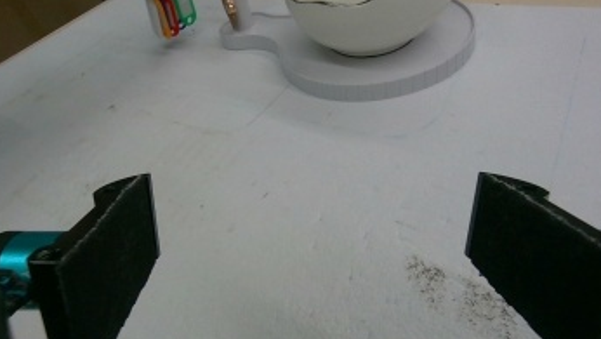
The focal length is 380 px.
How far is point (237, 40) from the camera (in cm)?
39.5
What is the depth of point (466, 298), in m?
0.174
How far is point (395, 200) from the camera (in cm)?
22.2
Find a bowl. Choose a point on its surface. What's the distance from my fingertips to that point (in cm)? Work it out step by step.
Where the fingertips would meet: at (302, 200), depth: about 11.2 cm
Bowl: at (363, 11), depth: about 25.5 cm
Ahead = object depth - fingertip depth = 25.5 - 11.2 = 14.3 cm
Right of the fingertips: about 5.3 cm
Down from the fingertips: about -12.0 cm
Distance = sqrt(ahead^2 + right^2 + down^2) = sqrt(14.3^2 + 5.3^2 + (-12.0)^2) = 19.4 cm
